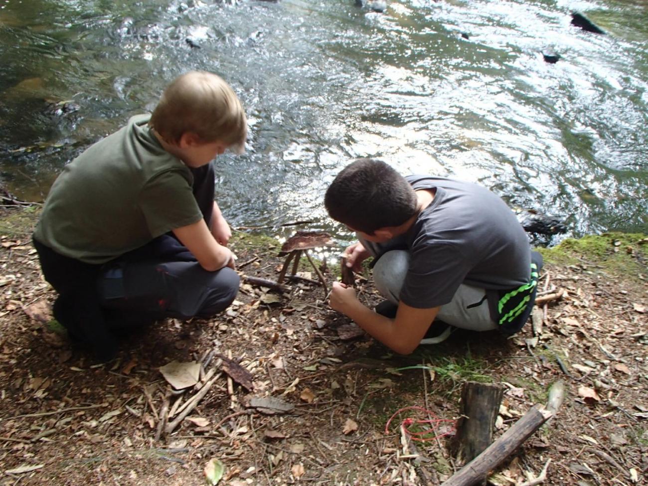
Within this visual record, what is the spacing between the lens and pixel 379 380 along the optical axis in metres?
2.42

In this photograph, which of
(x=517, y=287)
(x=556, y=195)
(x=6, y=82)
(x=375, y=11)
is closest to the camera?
(x=517, y=287)

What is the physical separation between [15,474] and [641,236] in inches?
162

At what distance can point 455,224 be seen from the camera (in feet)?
7.20

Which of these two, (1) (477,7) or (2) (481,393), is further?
(1) (477,7)

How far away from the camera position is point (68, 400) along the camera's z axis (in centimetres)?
229

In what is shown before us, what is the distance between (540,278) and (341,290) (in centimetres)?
139

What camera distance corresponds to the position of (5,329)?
103 inches

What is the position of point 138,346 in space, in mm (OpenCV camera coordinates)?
(-946, 530, 2568)

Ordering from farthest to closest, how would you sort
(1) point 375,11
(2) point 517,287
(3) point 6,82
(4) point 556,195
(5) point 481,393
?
(1) point 375,11, (3) point 6,82, (4) point 556,195, (2) point 517,287, (5) point 481,393

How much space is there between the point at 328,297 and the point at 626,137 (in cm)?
453

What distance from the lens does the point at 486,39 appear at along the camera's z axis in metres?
8.12

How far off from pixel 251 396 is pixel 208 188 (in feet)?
3.61

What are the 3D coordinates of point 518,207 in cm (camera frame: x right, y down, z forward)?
(172, -31, 443)

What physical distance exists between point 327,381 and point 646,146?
4.89 m

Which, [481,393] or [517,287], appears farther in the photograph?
[517,287]

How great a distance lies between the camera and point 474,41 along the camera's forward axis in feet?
26.3

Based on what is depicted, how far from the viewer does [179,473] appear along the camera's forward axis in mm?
2012

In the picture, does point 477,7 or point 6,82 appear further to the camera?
point 477,7

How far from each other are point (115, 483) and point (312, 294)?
1445 mm

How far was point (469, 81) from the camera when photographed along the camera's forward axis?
22.0ft

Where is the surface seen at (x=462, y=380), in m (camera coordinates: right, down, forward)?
(0.66, 0.66, 2.39)

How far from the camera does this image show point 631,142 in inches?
215
